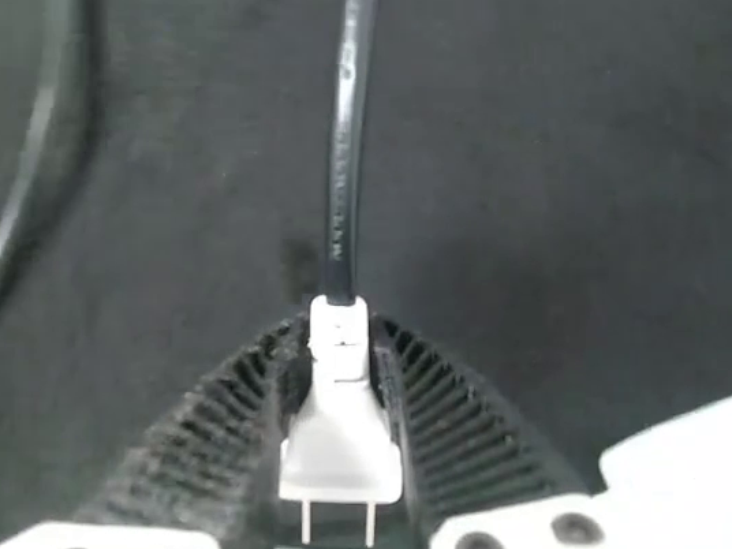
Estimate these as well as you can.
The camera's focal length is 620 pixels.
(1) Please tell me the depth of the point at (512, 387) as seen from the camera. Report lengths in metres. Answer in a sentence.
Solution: The range from the camera to the point at (512, 387) is 0.165 metres.
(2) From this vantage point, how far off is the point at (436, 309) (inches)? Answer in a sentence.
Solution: From the viewpoint of this photo, the point at (436, 309) is 6.6 inches away.
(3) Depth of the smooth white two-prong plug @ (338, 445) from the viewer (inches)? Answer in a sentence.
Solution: The distance from the camera to the smooth white two-prong plug @ (338, 445) is 4.7 inches.
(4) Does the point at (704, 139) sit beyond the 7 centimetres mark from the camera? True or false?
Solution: true
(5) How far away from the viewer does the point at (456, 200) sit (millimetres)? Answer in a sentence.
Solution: The camera is separated from the point at (456, 200) by 169 millimetres.
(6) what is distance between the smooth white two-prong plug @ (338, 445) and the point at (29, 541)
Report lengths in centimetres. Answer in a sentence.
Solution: The distance separating the smooth white two-prong plug @ (338, 445) and the point at (29, 541) is roughly 5.6 centimetres.
